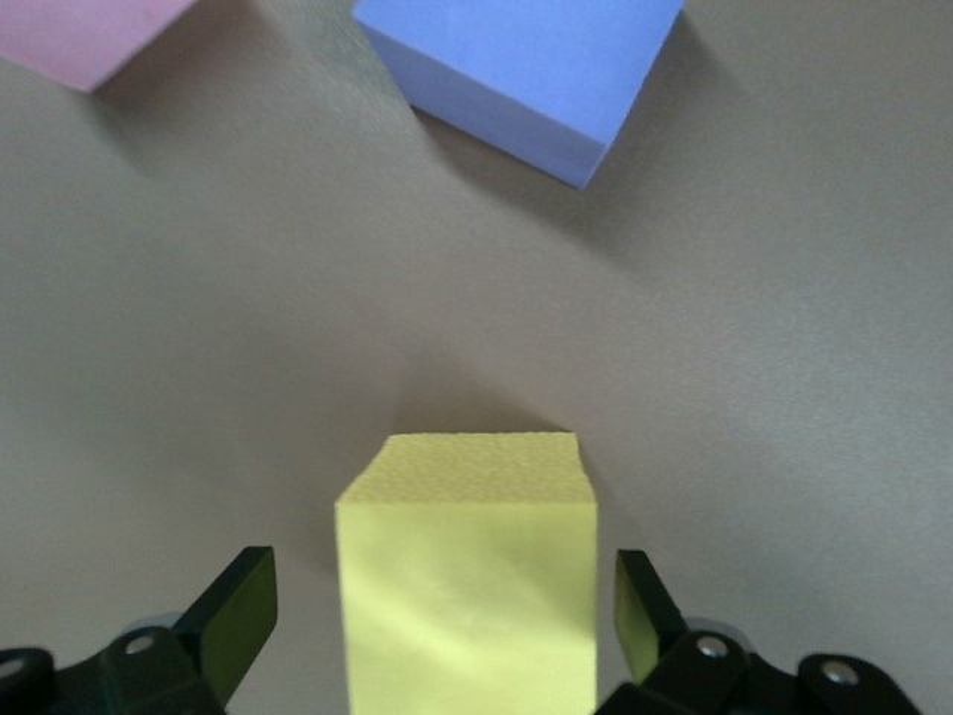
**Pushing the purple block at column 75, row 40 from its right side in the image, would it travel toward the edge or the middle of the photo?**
the edge

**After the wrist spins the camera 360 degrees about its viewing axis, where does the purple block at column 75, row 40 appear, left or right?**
left

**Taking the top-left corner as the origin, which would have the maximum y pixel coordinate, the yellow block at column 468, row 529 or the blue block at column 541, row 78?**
the yellow block

